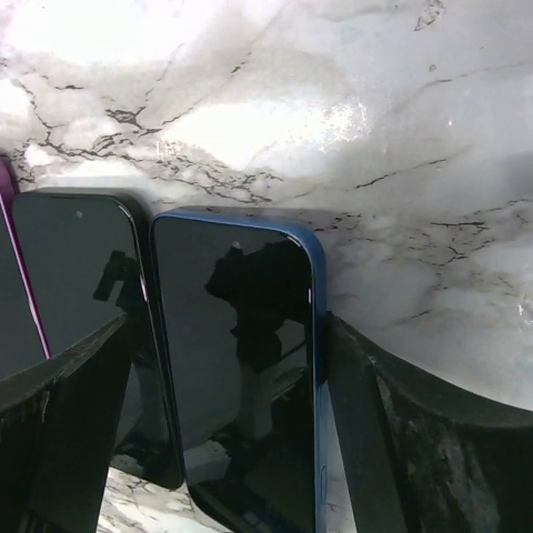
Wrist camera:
The distance between the camera and the blue-edged phone at (237, 366) comes out to 16 centimetres.
